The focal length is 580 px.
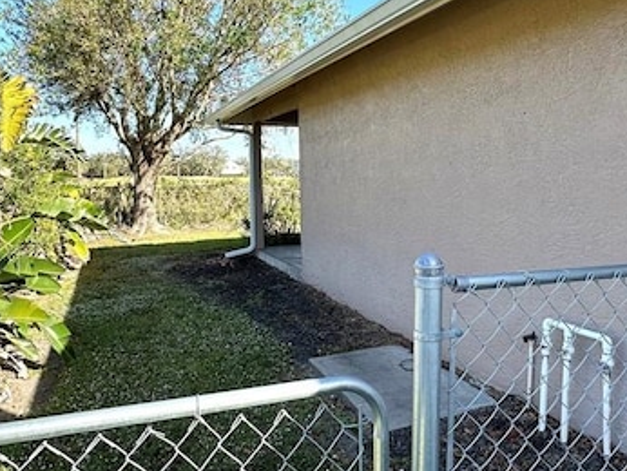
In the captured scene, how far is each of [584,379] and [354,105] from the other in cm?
433

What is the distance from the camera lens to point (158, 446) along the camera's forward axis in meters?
3.83

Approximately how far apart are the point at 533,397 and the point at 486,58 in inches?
101

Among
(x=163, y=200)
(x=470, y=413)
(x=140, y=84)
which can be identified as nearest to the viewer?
(x=470, y=413)

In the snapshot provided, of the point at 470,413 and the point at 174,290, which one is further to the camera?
the point at 174,290

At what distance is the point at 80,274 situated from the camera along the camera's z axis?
1031 cm

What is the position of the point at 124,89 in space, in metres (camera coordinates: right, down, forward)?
(-4.85, -3.76, 14.60)

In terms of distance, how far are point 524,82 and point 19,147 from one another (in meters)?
4.53

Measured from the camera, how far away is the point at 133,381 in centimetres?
493

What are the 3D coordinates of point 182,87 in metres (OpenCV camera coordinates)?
(-3.49, -3.95, 15.13)

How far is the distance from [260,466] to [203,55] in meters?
12.5

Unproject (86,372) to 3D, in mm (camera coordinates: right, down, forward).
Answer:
(-2024, 1204, 5245)

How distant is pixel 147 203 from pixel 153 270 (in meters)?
7.14

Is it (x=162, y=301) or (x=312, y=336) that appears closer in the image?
(x=312, y=336)

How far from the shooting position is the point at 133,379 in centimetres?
497

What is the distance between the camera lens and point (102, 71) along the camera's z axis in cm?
1390

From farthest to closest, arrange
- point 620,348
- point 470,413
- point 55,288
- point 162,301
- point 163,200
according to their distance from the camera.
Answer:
point 163,200 > point 162,301 > point 55,288 > point 470,413 > point 620,348

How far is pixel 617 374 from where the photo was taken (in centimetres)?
350

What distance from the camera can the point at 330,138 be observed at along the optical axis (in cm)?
794

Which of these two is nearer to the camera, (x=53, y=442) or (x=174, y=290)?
(x=53, y=442)

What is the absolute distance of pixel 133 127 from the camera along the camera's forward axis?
1616cm

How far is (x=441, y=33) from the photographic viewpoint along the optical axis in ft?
16.4

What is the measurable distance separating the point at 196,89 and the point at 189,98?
39 centimetres
